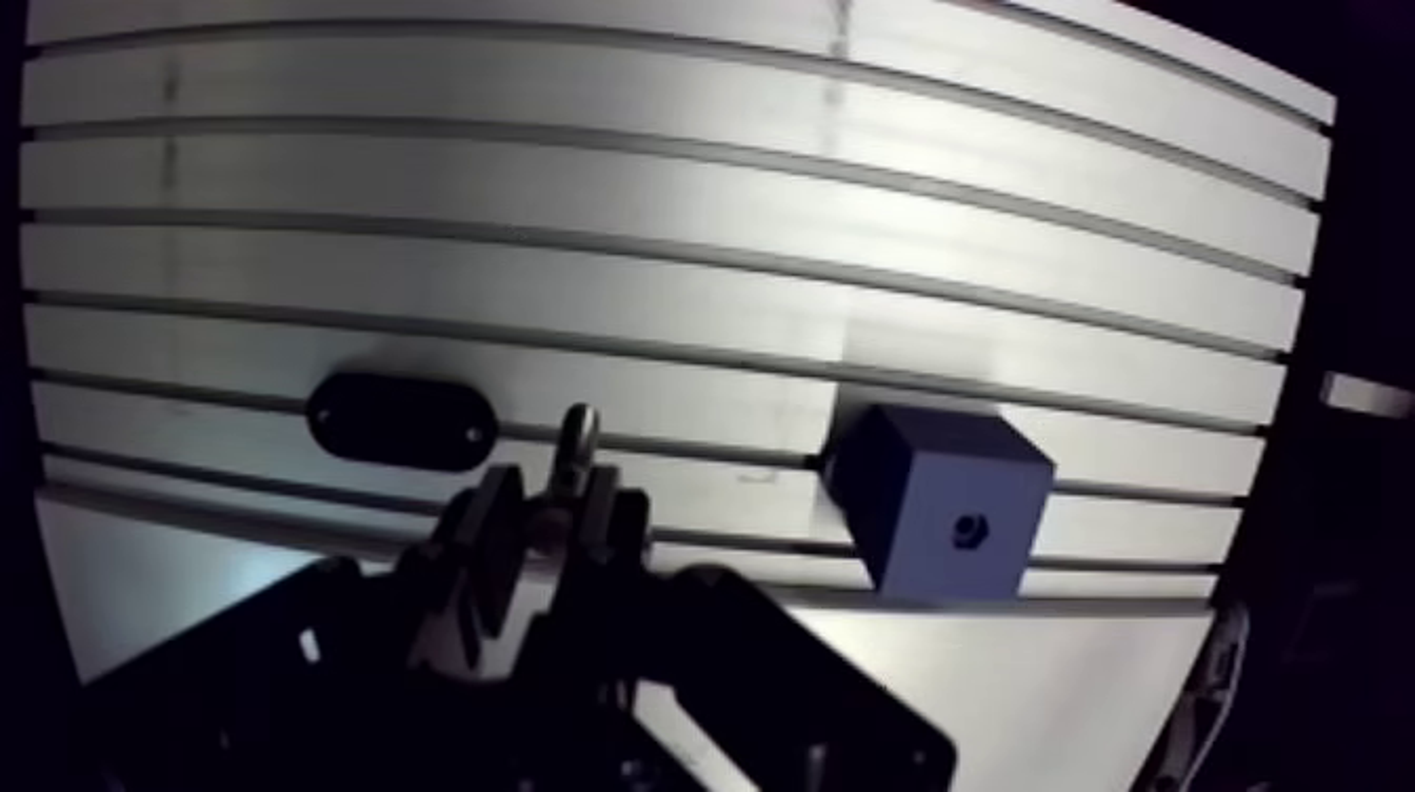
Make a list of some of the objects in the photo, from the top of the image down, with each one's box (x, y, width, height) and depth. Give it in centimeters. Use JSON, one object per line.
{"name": "black oval plate", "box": [305, 373, 194, 99], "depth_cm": 39.3}
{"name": "blue box", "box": [828, 404, 227, 198], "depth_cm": 35.4}

